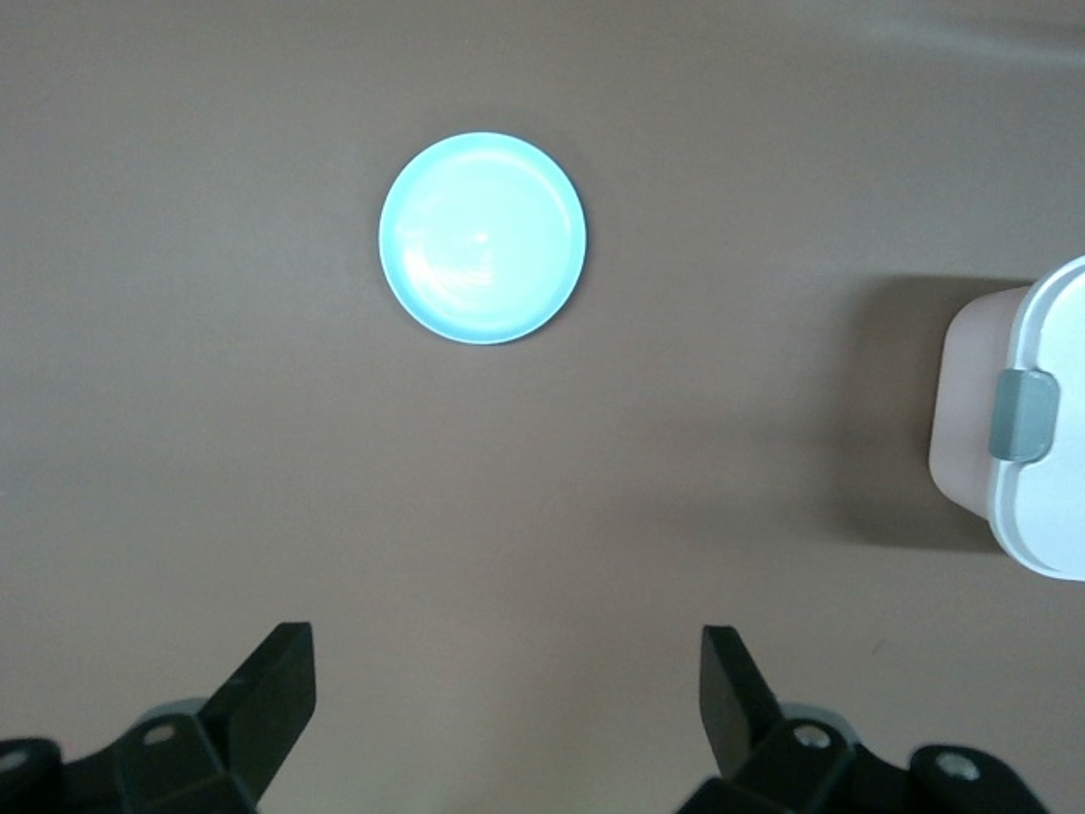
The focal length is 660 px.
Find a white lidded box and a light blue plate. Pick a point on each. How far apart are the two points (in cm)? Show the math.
White lidded box: at (1026, 424), depth: about 45.8 cm
Light blue plate: at (484, 238), depth: about 60.0 cm
Difference in the image plane: about 43.0 cm
Depth difference = 60.0 - 45.8 = 14.2 cm
Straight-line distance = sqrt(difference in the image plane^2 + depth difference^2) = sqrt(43.0^2 + 14.2^2) = 45.3 cm
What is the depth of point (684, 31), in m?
0.580
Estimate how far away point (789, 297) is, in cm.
60.7
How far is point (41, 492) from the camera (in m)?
0.646
